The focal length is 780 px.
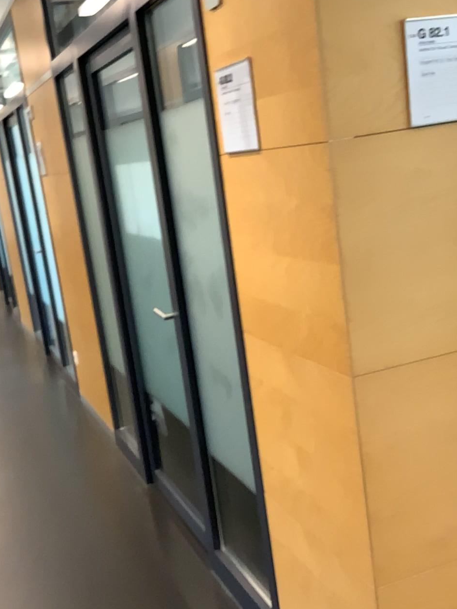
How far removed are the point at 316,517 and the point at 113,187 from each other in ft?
6.60

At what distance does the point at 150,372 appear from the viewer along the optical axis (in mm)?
3477

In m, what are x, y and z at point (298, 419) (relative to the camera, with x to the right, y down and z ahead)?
(0.17, 0.29, 1.95)

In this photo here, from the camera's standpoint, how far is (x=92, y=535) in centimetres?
338

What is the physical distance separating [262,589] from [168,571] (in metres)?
0.57

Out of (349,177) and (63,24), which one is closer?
(349,177)

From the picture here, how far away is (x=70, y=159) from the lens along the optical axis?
4.08 meters

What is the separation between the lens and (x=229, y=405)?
2.50 m

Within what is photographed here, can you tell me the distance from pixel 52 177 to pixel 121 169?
1235 millimetres

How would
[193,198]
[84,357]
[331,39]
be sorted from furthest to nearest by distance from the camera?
1. [84,357]
2. [193,198]
3. [331,39]

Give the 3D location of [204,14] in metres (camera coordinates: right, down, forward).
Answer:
(-0.06, -0.76, 2.02)

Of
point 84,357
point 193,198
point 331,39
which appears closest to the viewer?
point 331,39

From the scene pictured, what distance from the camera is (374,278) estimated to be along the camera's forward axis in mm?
1670

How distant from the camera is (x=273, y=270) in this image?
76.1 inches

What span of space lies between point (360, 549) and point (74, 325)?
10.1 feet

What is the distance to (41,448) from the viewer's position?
4.50m

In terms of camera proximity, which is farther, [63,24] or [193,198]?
[63,24]

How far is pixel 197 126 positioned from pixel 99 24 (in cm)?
77

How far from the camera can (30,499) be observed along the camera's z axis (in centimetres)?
382

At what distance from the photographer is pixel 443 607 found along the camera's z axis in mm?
1871

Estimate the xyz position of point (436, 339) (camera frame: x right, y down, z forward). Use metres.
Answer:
(0.46, 0.08, 1.75)

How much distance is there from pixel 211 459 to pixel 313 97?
1653mm
